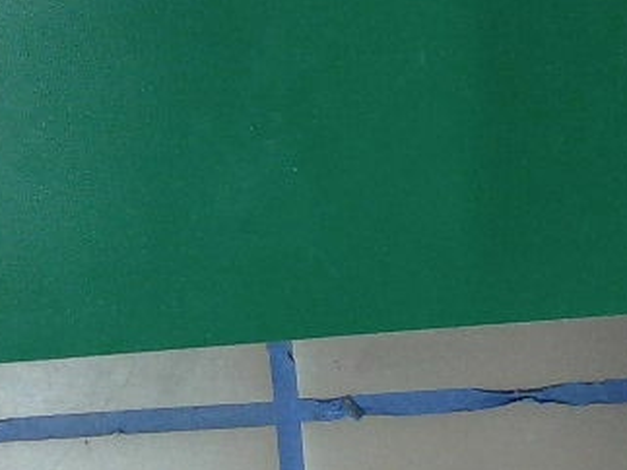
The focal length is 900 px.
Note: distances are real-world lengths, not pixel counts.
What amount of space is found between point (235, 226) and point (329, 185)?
3.2 cm

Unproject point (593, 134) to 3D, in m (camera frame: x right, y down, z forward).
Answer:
(0.084, -0.030, 0.273)

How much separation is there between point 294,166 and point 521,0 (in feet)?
0.272

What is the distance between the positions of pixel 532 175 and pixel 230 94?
9.5 centimetres

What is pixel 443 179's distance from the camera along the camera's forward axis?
0.905 ft

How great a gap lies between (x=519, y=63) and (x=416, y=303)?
79 millimetres

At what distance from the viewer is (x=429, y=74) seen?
272mm

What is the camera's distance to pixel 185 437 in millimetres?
363

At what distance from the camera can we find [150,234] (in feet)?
0.921

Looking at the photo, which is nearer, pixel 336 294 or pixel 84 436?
pixel 336 294

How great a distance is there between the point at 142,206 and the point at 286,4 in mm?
76

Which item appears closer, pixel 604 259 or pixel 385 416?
pixel 604 259

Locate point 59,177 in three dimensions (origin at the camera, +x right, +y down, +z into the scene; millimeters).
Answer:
(-80, -18, 280)

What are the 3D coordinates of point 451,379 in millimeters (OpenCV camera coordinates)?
(55, 57, 356)

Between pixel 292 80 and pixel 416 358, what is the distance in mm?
135

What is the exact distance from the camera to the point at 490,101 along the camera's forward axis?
0.272 m

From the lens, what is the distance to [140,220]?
281 millimetres

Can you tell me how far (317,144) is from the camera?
0.905ft

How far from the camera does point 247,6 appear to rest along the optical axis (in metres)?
0.271

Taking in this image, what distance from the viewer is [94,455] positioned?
36.5cm

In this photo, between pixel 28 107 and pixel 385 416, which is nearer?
pixel 28 107
